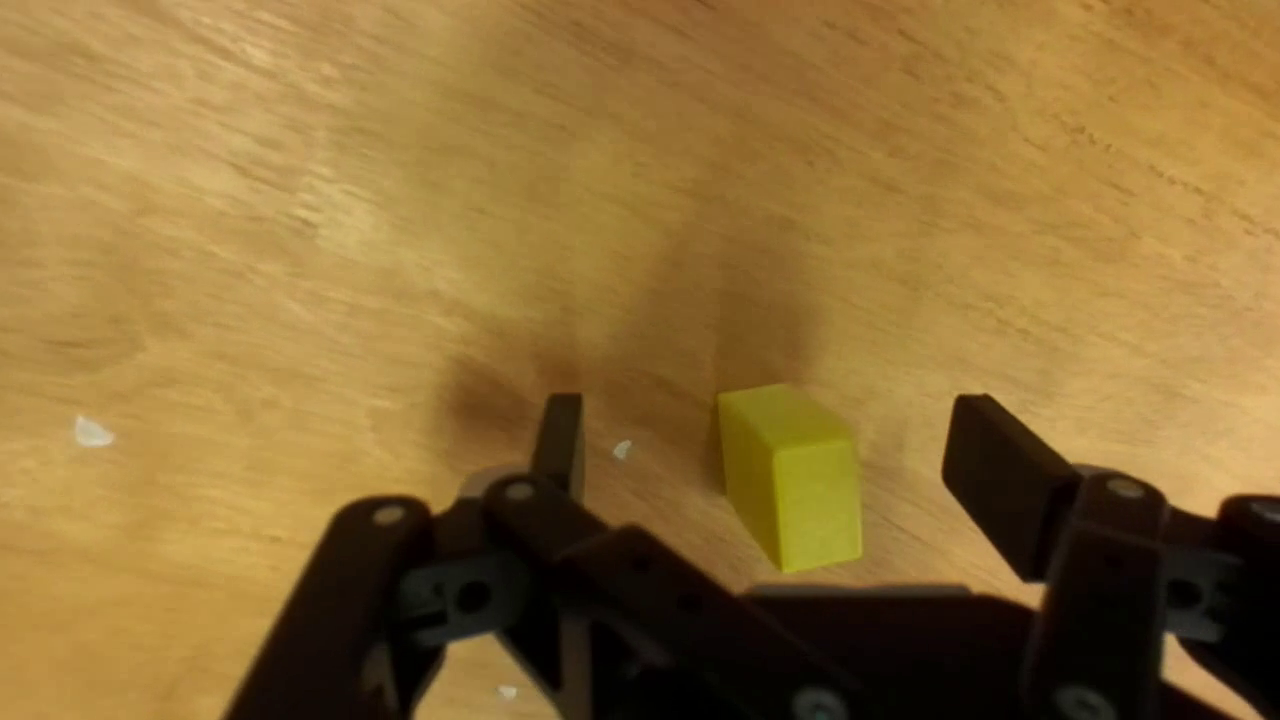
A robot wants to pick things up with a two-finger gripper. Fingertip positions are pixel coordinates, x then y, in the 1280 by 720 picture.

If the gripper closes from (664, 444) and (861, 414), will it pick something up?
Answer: Yes

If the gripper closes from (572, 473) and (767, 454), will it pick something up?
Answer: No

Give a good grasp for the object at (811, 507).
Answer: [[743, 589], [801, 298]]

